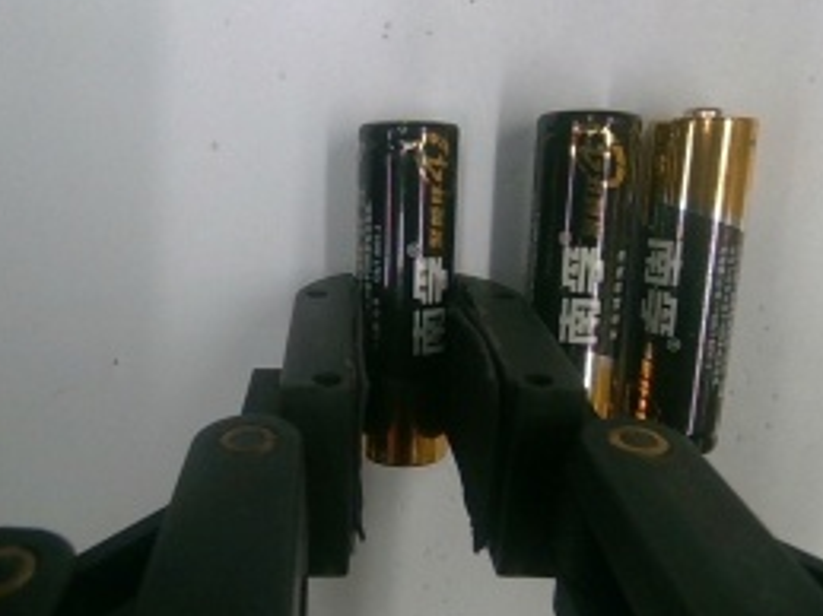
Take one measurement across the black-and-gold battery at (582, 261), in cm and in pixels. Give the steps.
Real size ≈ 1.3 cm
Edge pixels: (533, 259), (631, 264)
Size in the image = √((631 - 533)² + (264 - 259)²) = 98 px
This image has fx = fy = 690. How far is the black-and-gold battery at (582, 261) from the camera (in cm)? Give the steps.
Distance from the camera = focal length × real size / size in the image = 690 × 1.3 / 98 = 9.2 cm
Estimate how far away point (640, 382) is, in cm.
10.2
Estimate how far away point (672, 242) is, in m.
0.096
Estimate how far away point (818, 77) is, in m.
0.104
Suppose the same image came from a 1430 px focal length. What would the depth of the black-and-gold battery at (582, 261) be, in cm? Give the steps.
Distance from the camera = focal length × real size / size in the image = 1430 × 1.3 / 98 = 19.0 cm
